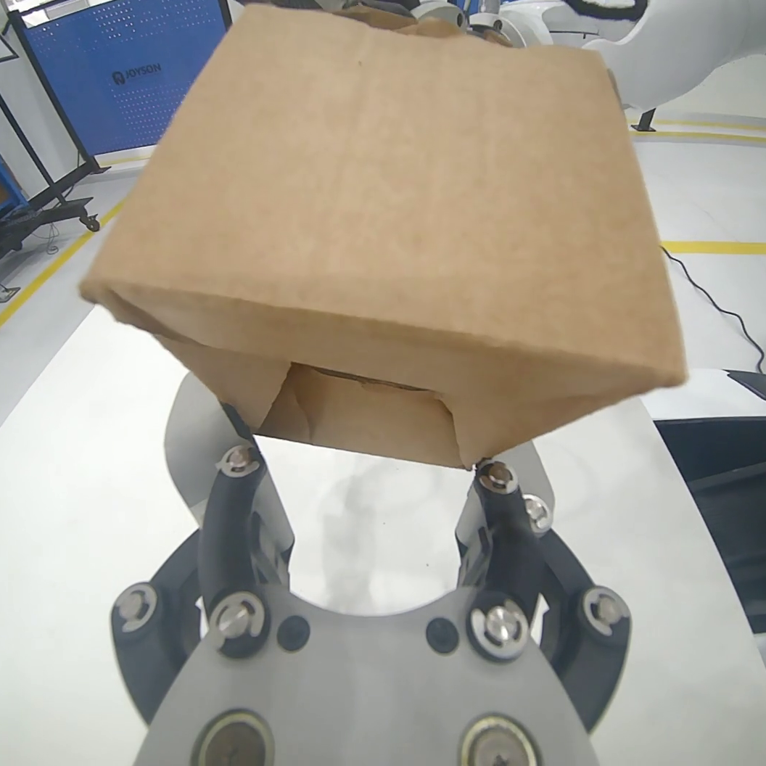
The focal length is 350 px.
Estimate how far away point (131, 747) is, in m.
0.164
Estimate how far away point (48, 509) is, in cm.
25.8
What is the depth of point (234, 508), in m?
0.079
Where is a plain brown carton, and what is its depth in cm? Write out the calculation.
Position in the image: (399, 246)
Edge pixels: (132, 193), (668, 283)
Apparent span = sqrt((668 - 132)**2 + (283 - 193)**2) = 544 px
Real span ~ 8.5 cm
Depth = focal length * real span / apparent span = 350 * 8.5 / 544 = 5.5 cm
